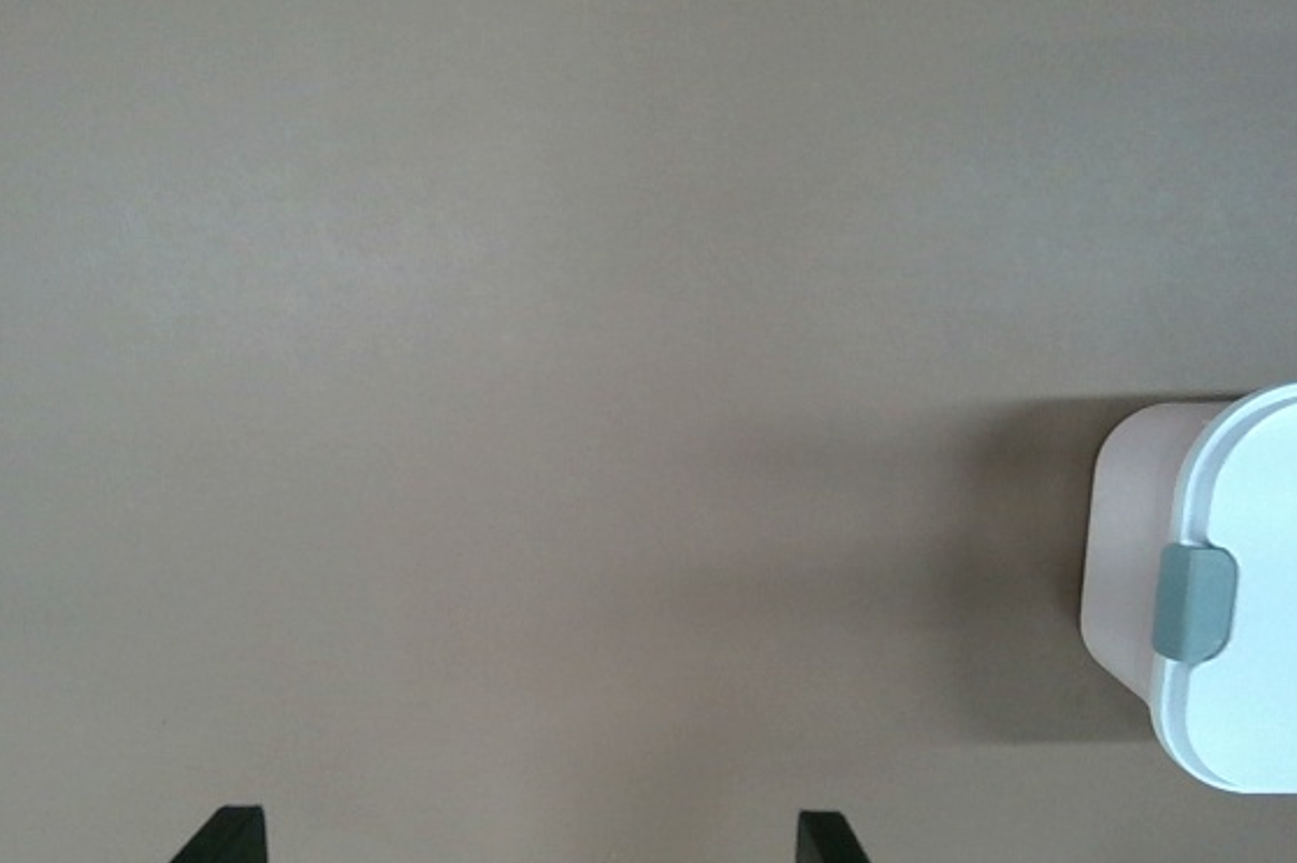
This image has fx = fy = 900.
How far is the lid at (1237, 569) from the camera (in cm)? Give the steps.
Physical size ~ 22.2 cm
Opposite edges: (1237, 402), (1237, 789)
Size in the image = 789 - 402 = 387 px
Depth = focal length * physical size / size in the image = 900 * 22.2 / 387 = 51.6 cm
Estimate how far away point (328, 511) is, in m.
0.636
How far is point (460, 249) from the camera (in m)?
0.601
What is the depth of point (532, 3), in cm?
57.0
